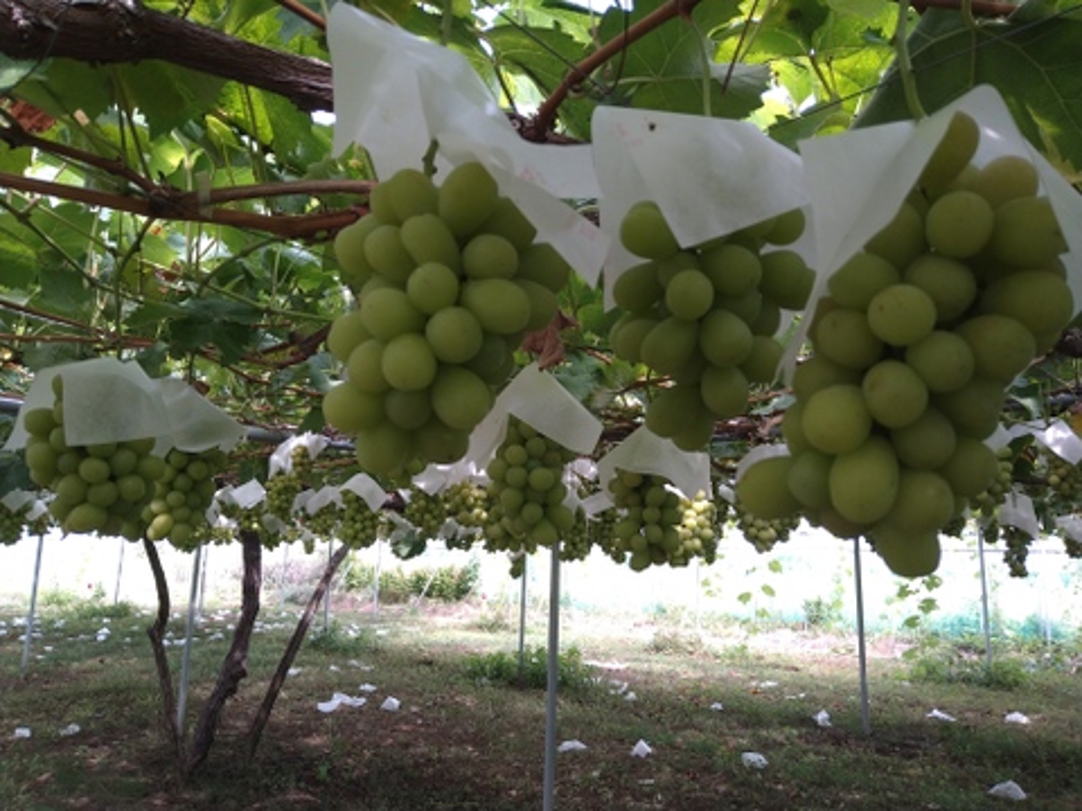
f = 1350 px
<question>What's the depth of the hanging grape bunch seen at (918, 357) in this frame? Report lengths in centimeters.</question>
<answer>I'd say 56.3 cm.</answer>
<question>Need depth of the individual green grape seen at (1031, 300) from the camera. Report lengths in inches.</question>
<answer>Approximately 22.2 in.</answer>
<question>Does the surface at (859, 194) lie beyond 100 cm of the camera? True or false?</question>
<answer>false</answer>
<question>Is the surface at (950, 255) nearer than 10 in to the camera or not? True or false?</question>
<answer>false</answer>
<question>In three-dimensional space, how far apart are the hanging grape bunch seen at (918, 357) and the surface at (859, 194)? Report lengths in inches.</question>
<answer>I'd say 2.9 in.</answer>
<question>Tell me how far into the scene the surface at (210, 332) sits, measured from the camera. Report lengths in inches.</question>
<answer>About 31.3 in.</answer>
